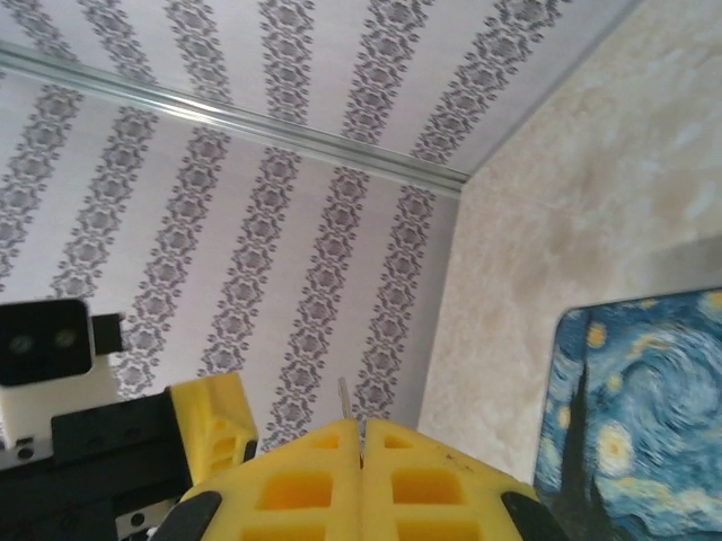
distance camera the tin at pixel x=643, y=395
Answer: The depth is 18.4 cm.
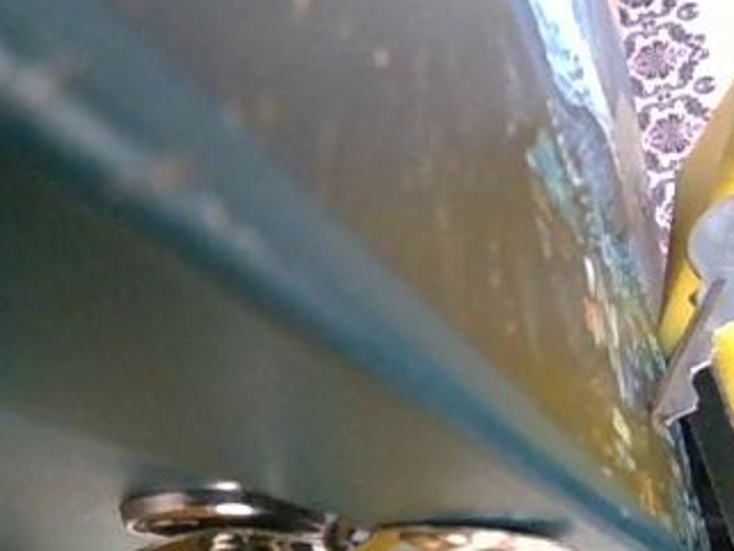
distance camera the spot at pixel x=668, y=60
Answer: The depth is 70.0 cm.
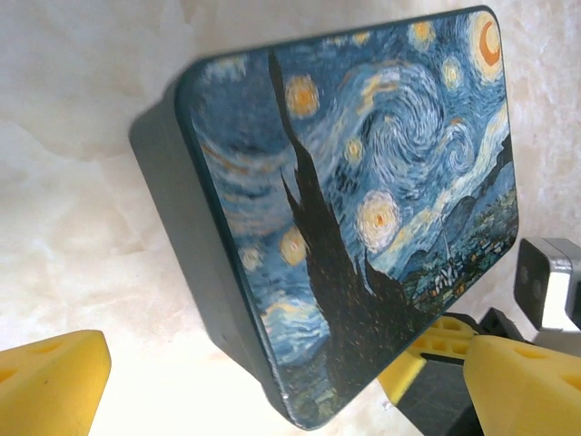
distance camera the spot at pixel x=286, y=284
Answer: The depth is 11.4 cm.
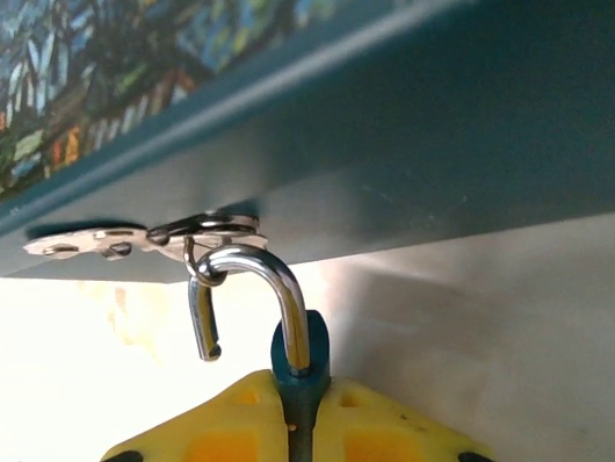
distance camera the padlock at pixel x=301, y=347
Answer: The depth is 8.1 cm.
